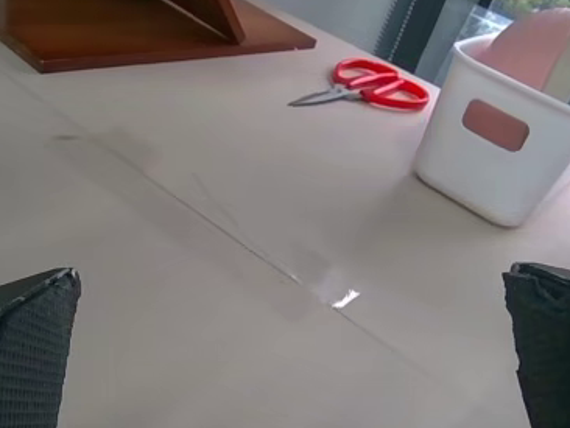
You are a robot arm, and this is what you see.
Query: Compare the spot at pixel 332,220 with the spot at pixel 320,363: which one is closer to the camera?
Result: the spot at pixel 320,363
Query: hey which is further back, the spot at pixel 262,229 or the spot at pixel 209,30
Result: the spot at pixel 209,30
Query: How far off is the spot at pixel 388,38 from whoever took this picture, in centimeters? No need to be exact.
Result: 86 cm
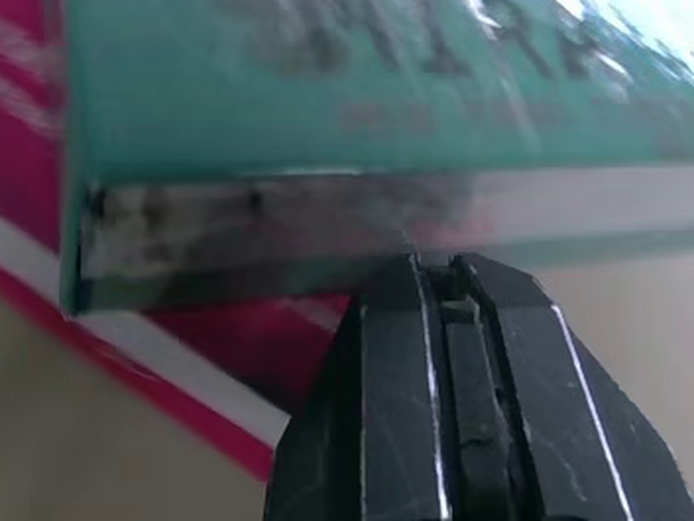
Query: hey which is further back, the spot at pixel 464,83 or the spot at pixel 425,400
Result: the spot at pixel 464,83
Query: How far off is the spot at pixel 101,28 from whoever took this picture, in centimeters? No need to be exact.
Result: 7 cm
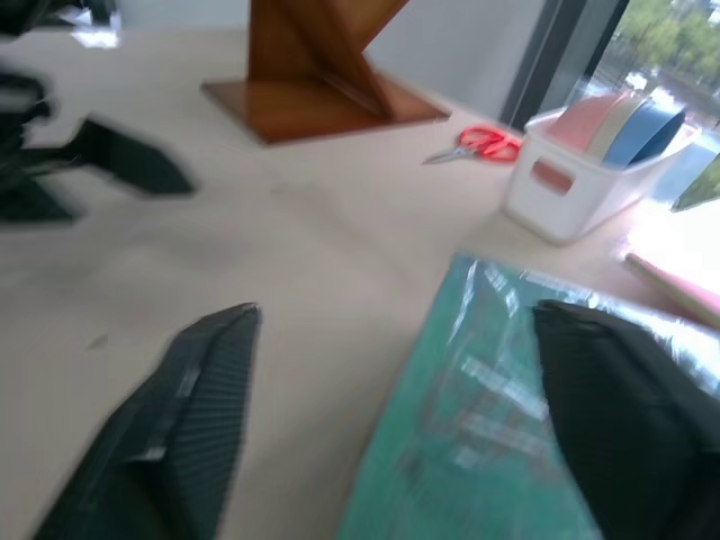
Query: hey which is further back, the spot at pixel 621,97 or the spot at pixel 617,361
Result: the spot at pixel 621,97
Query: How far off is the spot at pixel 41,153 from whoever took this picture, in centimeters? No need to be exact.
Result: 24 cm
